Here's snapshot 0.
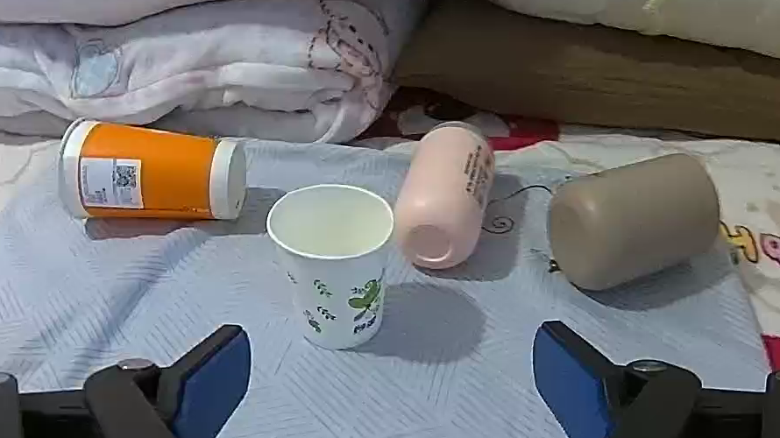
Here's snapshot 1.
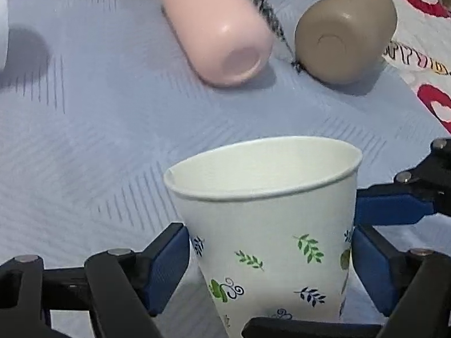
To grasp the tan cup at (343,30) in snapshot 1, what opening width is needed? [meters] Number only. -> 0.079
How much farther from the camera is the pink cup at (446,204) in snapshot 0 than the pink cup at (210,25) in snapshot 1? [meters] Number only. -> 0.146
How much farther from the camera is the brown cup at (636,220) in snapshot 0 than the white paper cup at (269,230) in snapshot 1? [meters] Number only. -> 0.267
